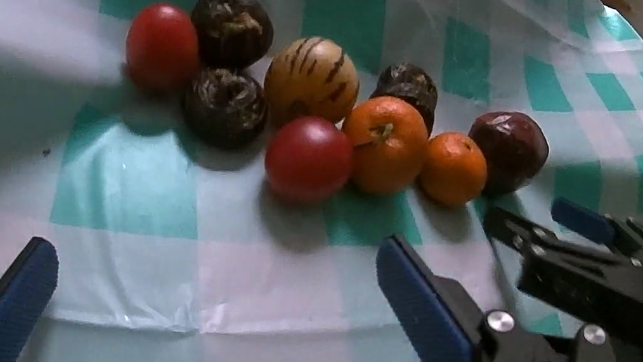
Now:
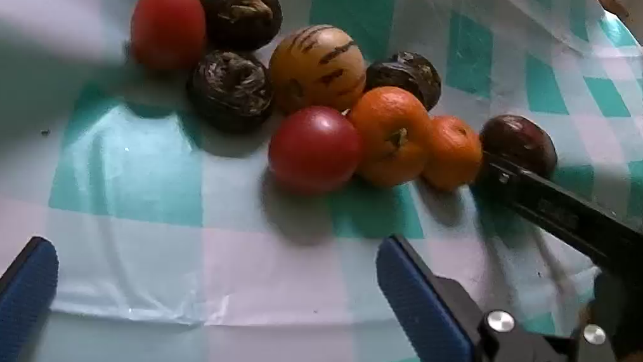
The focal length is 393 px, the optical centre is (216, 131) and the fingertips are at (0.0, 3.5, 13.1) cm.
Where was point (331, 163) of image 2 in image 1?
[324, 171]
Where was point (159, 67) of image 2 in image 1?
[154, 86]
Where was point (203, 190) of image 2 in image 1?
[197, 204]
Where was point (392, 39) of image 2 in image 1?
[386, 48]
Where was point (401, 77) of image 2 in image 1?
[395, 86]
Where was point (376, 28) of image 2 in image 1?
[368, 38]
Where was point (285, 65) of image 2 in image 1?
[277, 79]
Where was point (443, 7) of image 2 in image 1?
[438, 14]
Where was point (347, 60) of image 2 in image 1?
[339, 71]
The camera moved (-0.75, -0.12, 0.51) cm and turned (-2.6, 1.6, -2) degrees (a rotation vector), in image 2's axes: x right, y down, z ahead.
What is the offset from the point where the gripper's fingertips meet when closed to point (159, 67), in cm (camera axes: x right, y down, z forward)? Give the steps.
Same point in image 1: (154, 86)
Lens distortion: small
Without the rotation = (154, 86) rotated by (2.6, -1.6, 2) degrees = (144, 65)
Shift in x = 144 - 159 = -15 px
Pixels from centre = 144 - 216 = -72 px
Depth = (focal length × move right - pixels from centre × move ahead) / shift = (393 × (-0.75) - (-72) × 0.51) / (-15) = (-294.75 - (-36.72)) / (-15) = -258.03 / (-15) = 17.2 cm
Right of the camera = (x - centre x) × depth / focal length = (159 - 216) × 17.2 / 393 = -2.5 cm
Down from the camera = (y - centre y) × depth / focal length = (67 - 131) × 17.2 / 393 = -2.8 cm
Offset = (right, down, depth) - fingertips = (-2.5, -2.8, 17.2) - (0.0, 3.5, 13.1) = (-2.5, -6.3, 4.1) cm
Would the fingertips close on that exact spot? no
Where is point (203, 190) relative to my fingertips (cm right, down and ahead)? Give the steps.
Same point in image 1: (197, 204)
Lens distortion: small
Without the rotation = (197, 204) rotated by (2.6, -1.6, 2) degrees = (184, 185)
Shift in x = 184 - 203 = -19 px
Pixels from centre = 184 - 216 = -32 px
Depth = (focal length × move right - pixels from centre × move ahead) / shift = (393 × (-0.75) - (-32) × 0.51) / (-19) = (-294.75 - (-16.32)) / (-19) = -278.43 / (-19) = 14.7 cm
Right of the camera = (x - centre x) × depth / focal length = (203 - 216) × 14.7 / 393 = -0.5 cm
Down from the camera = (y - centre y) × depth / focal length = (190 - 131) × 14.7 / 393 = 2.2 cm
Offset = (right, down, depth) - fingertips = (-0.5, 2.2, 14.7) - (0.0, 3.5, 13.1) = (-0.5, -1.3, 1.6) cm
Would the fingertips close on that exact spot? no
